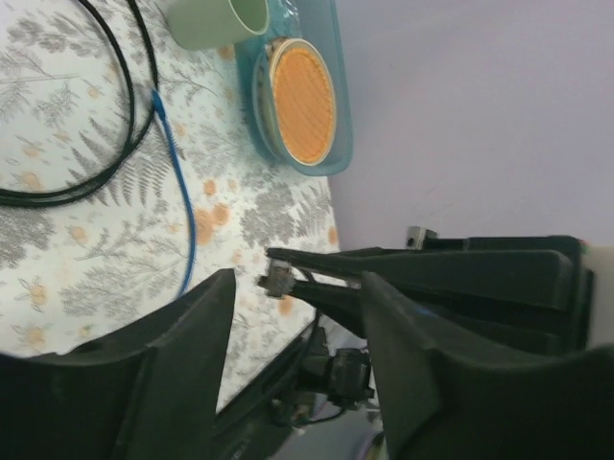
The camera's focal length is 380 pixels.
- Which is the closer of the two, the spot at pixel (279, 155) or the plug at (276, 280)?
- The plug at (276, 280)
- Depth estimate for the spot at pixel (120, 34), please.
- Approx. 39.8 cm
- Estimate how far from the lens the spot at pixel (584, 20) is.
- Approx. 55.7 cm
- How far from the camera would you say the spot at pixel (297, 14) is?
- Approx. 70.0 cm
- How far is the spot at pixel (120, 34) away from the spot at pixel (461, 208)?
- Approx. 61.7 cm
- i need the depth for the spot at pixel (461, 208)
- Approx. 71.7 cm
